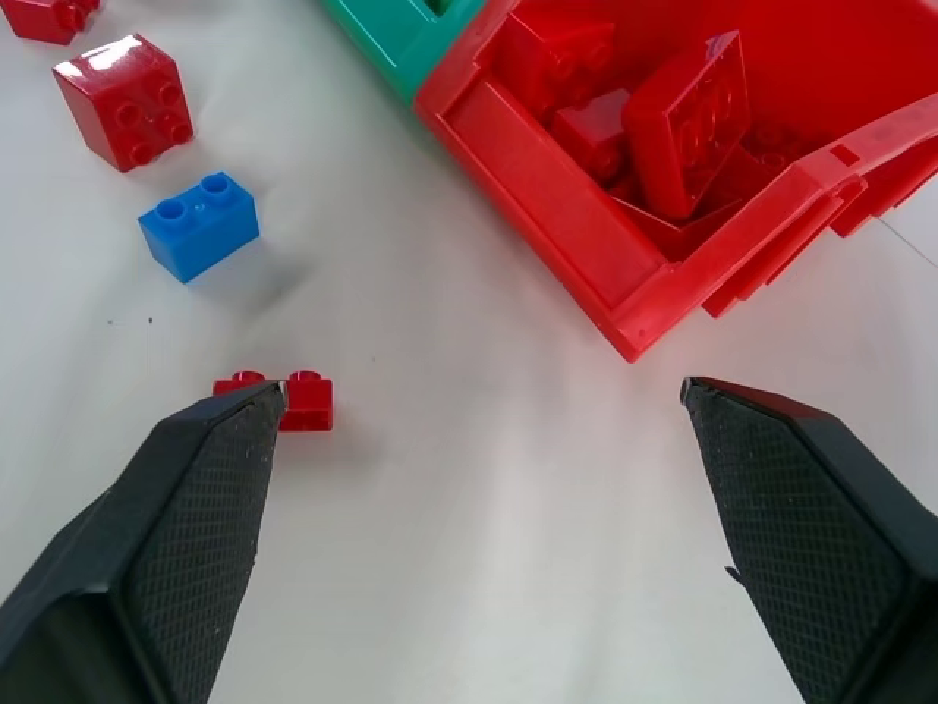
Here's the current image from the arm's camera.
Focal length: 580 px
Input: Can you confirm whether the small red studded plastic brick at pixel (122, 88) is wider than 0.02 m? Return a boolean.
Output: True
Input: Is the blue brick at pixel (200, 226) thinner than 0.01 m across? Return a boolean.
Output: False
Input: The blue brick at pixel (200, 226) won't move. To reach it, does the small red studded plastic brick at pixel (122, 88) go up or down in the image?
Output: Down
